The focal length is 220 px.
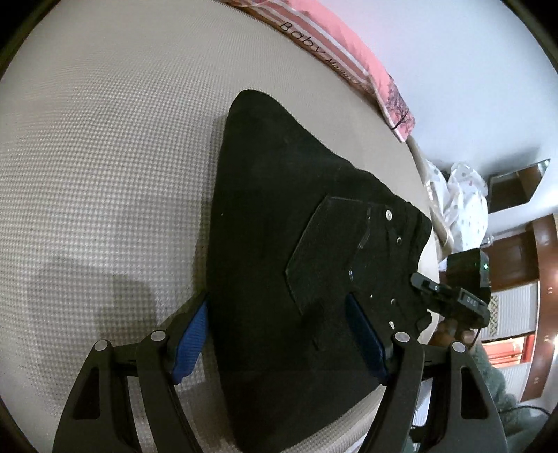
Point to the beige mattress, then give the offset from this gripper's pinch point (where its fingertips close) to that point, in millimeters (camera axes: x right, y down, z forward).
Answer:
(105, 157), offset (-101, -80, -41)

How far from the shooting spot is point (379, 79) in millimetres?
331

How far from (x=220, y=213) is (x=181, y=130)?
0.068 m

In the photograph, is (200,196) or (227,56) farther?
(227,56)

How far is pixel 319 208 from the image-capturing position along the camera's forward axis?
0.469 feet

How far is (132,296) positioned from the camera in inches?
3.56

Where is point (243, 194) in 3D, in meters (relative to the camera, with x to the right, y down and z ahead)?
(-0.021, -0.024, 0.125)

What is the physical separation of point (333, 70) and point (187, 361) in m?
0.477

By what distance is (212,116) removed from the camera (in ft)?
0.465

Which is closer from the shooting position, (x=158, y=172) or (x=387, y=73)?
(x=158, y=172)

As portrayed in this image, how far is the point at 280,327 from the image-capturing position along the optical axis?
0.396ft

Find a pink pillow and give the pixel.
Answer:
(349, 45)

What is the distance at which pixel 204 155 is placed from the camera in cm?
13.3

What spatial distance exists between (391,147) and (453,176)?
0.800m

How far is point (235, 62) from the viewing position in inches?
6.60

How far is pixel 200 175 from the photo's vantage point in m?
0.129

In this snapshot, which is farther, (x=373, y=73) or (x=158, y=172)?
(x=373, y=73)

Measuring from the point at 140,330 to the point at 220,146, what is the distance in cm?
13.1

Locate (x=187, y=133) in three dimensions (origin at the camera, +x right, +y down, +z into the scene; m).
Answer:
(-0.063, -0.069, 0.127)
